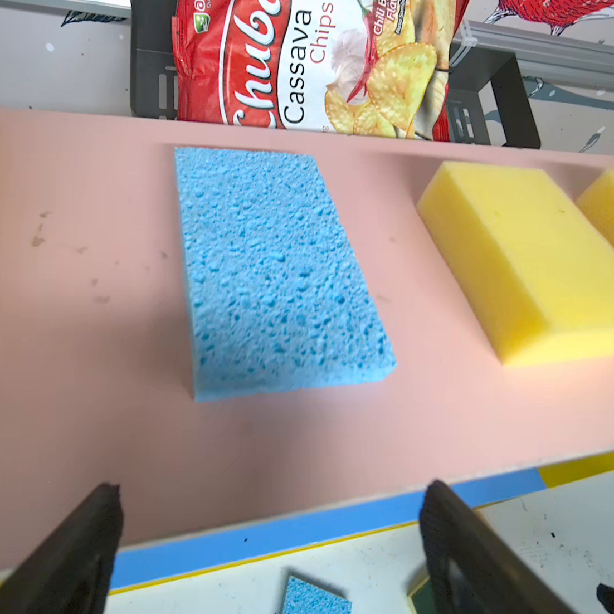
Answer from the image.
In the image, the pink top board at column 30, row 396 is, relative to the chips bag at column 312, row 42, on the left.
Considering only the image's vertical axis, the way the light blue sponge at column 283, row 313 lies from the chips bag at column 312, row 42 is down.
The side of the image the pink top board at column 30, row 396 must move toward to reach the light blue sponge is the right.
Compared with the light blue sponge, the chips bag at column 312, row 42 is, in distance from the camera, farther.
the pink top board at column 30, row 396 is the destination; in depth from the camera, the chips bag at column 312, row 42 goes closer
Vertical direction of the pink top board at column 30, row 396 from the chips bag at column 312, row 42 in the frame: down
